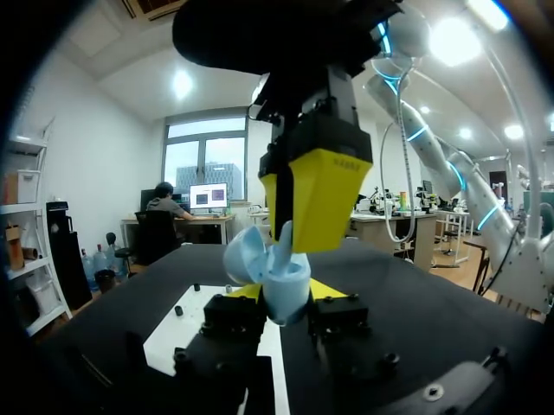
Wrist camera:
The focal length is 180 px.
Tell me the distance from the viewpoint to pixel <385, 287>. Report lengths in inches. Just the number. 10.7
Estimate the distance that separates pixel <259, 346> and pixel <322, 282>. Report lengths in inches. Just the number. 7.9
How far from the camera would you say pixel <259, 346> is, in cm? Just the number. 15.3
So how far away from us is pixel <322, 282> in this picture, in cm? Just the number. 32.6
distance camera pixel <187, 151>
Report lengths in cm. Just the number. 276.9
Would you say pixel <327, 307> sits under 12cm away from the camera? yes
